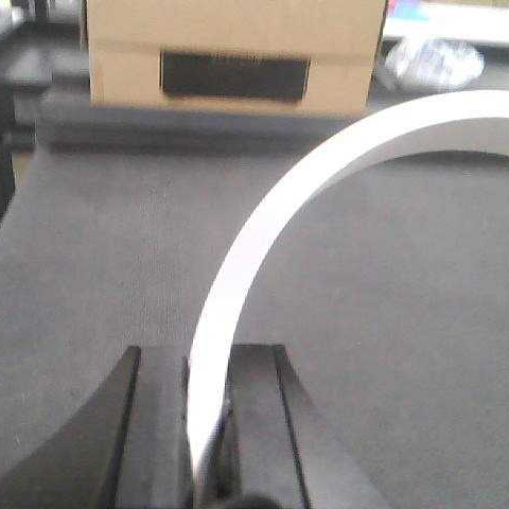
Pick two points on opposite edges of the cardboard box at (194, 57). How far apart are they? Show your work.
Real size ≈ 46.3 cm
Edges: (90, 57), (373, 57)
Size in the image = 373 - 90 = 283 px
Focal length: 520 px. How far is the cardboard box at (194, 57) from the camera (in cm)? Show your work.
Depth = focal length · real size / size in the image = 520 · 46.3 / 283 = 85.1 cm
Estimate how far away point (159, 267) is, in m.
0.651
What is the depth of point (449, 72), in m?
1.578
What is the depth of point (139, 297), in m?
0.603
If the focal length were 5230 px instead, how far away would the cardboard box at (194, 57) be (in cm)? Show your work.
Depth = focal length · real size / size in the image = 5230 · 46.3 / 283 = 855.7 cm
